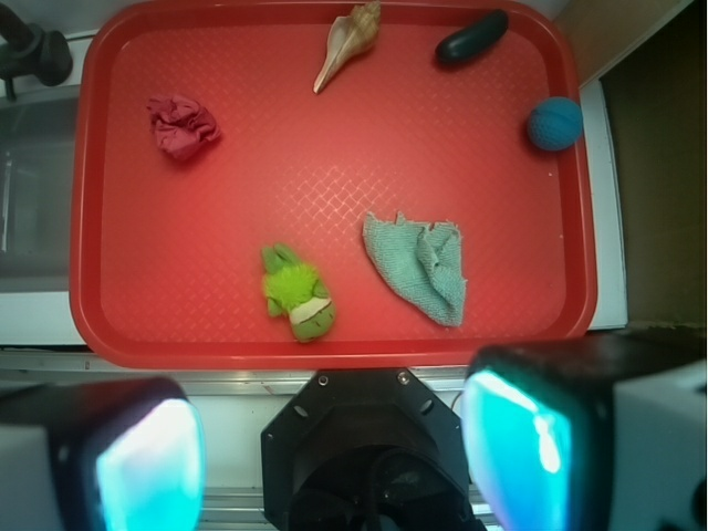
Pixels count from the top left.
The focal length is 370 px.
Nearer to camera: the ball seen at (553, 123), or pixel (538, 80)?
Closer: the ball seen at (553, 123)
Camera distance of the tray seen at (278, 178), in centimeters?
It's 29.1 cm away.
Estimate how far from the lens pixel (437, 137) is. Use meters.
Around 0.297 m.
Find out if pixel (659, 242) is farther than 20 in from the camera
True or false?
False.
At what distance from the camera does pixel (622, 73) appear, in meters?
About 0.288 m.
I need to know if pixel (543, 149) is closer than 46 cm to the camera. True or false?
True.
